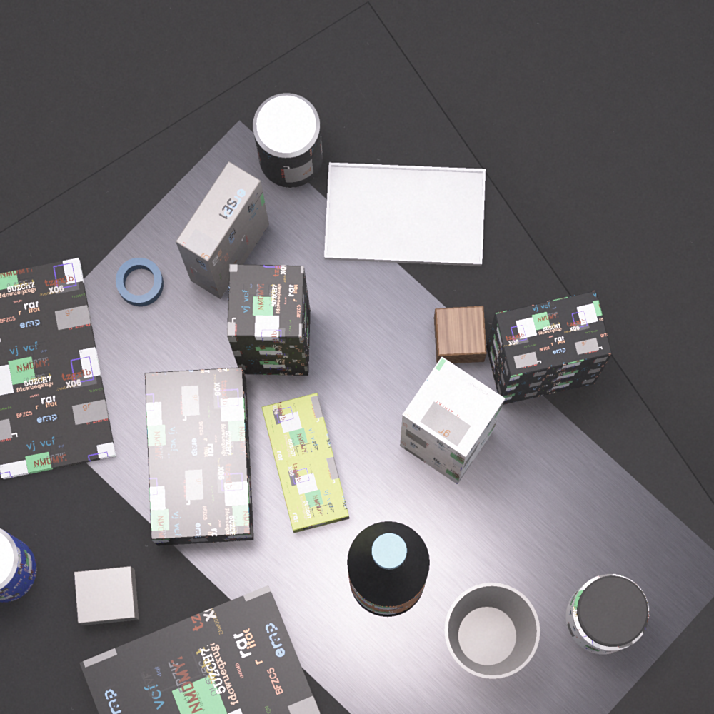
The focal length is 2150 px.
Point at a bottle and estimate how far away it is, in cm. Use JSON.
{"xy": [388, 568], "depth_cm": 186.1}
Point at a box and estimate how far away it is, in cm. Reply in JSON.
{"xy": [450, 420], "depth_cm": 197.4}
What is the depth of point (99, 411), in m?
2.173
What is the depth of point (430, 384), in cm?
198.0
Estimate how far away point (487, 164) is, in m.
2.869
